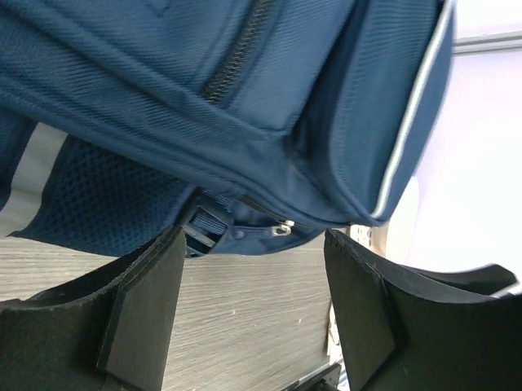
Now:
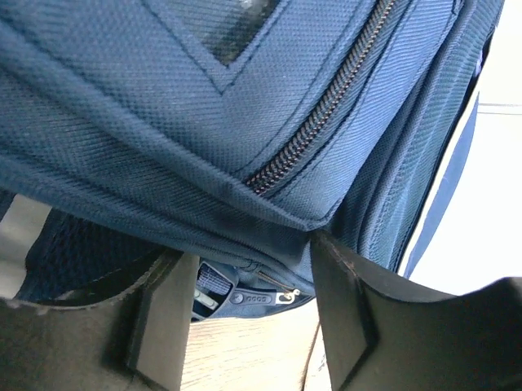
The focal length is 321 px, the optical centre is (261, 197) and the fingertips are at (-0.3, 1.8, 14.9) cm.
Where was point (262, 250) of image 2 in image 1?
[240, 171]
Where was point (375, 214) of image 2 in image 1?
[335, 127]
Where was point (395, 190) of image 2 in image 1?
[351, 103]
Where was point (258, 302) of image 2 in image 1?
[257, 236]
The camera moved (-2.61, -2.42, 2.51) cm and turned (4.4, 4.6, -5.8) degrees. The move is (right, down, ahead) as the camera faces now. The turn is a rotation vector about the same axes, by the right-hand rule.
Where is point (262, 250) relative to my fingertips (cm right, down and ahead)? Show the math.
Match in image 1: (240, 171)
Lens distortion: small
With the camera's turn undone = (240, 171) rotated by (-4.4, -4.6, 5.8) degrees = (216, 192)
Disparity in y = 192 - 250 = -58 px
Pixels from centre = 192 - 197 = -5 px
Depth = (focal length * move down - pixels from centre * move ahead) / disparity = (321 * (-2.42) - (-5) * 2.51) / (-58) = (-776.82 - (-12.55)) / (-58) = -764.27 / (-58) = 13.2 cm
Right of the camera = (x - centre x) * depth / focal length = (262 - 261) * 13.2 / 321 = 0.0 cm
Down from the camera = (y - centre y) * depth / focal length = (250 - 197) * 13.2 / 321 = 2.2 cm
From the fingertips = (right, down, depth) - fingertips = (0.0, 2.2, 13.2) - (-0.3, 1.8, 14.9) = (0.3, 0.4, -1.7) cm
Between the fingers? maybe
